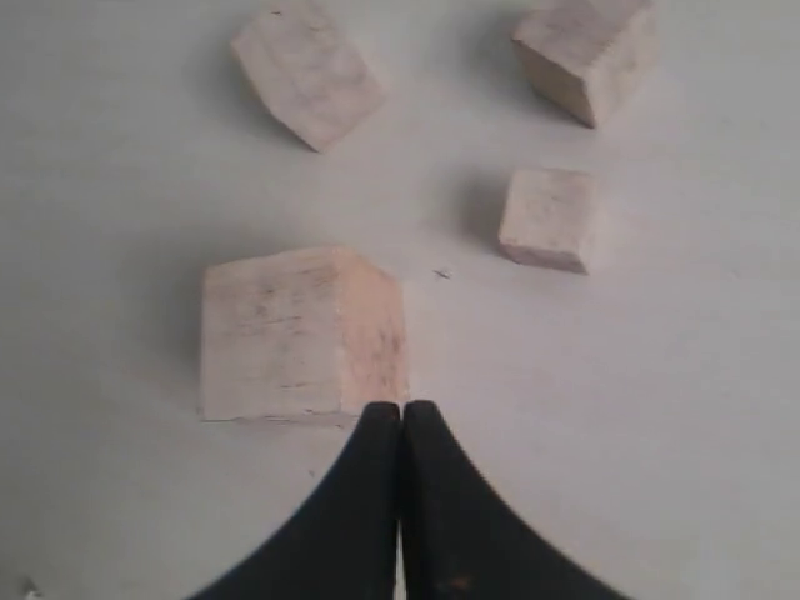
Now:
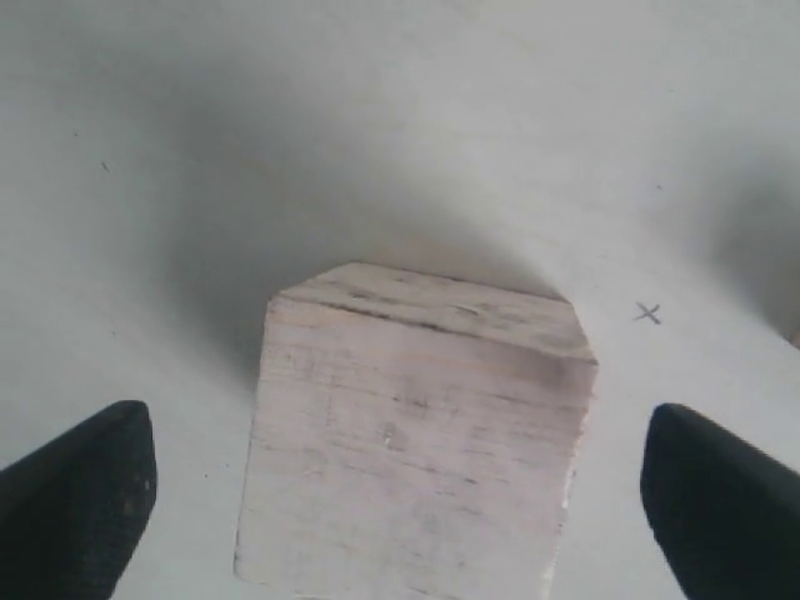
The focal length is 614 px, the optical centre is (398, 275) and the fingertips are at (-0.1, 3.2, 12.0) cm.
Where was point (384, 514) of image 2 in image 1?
[263, 353]
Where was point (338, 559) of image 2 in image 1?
[246, 387]
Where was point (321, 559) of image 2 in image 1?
[238, 390]
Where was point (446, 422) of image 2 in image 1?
[282, 294]
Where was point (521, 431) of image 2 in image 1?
[314, 285]
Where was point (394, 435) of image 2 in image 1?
[262, 311]
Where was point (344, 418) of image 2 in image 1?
[239, 311]
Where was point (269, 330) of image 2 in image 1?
[205, 283]
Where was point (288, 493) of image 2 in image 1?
[219, 360]
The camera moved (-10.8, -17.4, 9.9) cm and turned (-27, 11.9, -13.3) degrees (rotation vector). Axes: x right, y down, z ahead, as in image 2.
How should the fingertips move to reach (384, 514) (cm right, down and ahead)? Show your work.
In image 1: (263, 353)
Lens distortion: small
Without the rotation = (263, 353) rotated by (27, -11.9, 13.3) degrees = (125, -6)
Shift in y = -6 - 514 = -520 px
Pixels from centre = -6 - 275 = -281 px
Depth = (focal length · move down - pixels from centre · move ahead) / shift = (614 · (-17.4) - (-281) · 9.9) / (-520) = (-10683.6 - (-2781.9)) / (-520) = -7901.7 / (-520) = 15.2 cm
Right of the camera = (x - centre x) · depth / focal length = (384 - 398) · 15.2 / 614 = -0.3 cm
Down from the camera = (y - centre y) · depth / focal length = (514 - 275) · 15.2 / 614 = 5.9 cm
From the fingertips = (right, down, depth) - fingertips = (-0.3, 5.9, 15.2) - (-0.1, 3.2, 12.0) = (-0.2, 2.7, 3.2) cm
Is that point where the fingertips would close? no
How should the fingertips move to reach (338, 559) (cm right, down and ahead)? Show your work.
In image 1: (246, 387)
Lens distortion: small
Without the rotation = (246, 387) rotated by (27, -11.9, 13.3) degrees = (101, 29)
Shift in y = 29 - 559 = -530 px
Pixels from centre = 29 - 275 = -246 px
Depth = (focal length · move down - pixels from centre · move ahead) / shift = (614 · (-17.4) - (-246) · 9.9) / (-530) = (-10683.6 - (-2435.4)) / (-530) = -8248.2 / (-530) = 15.6 cm
Right of the camera = (x - centre x) · depth / focal length = (338 - 398) · 15.6 / 614 = -1.5 cm
Down from the camera = (y - centre y) · depth / focal length = (559 - 275) · 15.6 / 614 = 7.2 cm
From the fingertips = (right, down, depth) - fingertips = (-1.5, 7.2, 15.6) - (-0.1, 3.2, 12.0) = (-1.4, 4.0, 3.6) cm
Is that point where the fingertips would close? no
